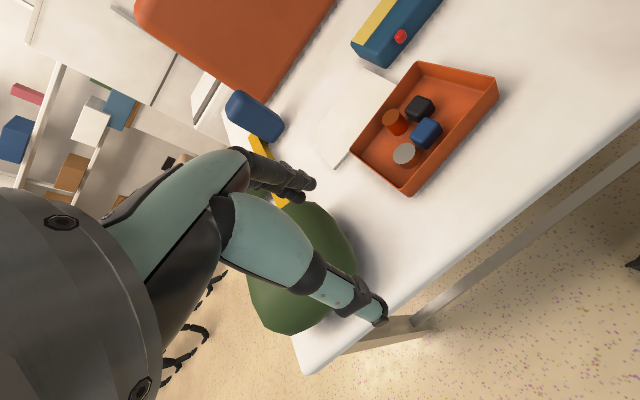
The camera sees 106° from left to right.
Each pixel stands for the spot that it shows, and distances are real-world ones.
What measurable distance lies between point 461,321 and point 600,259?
1.681 ft

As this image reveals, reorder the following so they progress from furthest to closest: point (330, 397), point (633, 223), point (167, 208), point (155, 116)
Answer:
point (155, 116), point (330, 397), point (633, 223), point (167, 208)

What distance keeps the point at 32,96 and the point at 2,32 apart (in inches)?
27.98

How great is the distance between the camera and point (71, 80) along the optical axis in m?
2.85

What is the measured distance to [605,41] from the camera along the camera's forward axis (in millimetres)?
389

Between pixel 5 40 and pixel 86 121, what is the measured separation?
104.2 cm

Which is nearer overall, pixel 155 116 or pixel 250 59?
pixel 250 59

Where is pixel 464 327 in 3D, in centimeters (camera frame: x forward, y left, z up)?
(101.3, -60.3, -53.2)

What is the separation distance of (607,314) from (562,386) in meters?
0.28

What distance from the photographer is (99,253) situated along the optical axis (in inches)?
1.56

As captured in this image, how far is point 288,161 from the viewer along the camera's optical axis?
0.90m

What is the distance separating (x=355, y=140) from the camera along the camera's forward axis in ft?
2.04

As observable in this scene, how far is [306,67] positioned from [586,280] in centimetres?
129.2

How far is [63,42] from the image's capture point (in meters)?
1.92

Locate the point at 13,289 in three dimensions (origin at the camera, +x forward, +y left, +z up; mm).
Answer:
(28, 35, -10)

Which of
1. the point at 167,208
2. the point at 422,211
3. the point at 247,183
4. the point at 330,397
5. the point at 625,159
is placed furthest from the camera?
the point at 330,397

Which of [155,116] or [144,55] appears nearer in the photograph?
[144,55]

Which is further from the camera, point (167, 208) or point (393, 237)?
point (393, 237)

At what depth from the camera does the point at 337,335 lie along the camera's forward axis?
54.9 cm

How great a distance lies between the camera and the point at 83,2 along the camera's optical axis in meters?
1.83

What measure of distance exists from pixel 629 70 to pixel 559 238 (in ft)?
2.53

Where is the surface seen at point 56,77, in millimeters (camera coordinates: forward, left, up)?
(2357, 2558, 1189)

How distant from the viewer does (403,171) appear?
56.0 centimetres
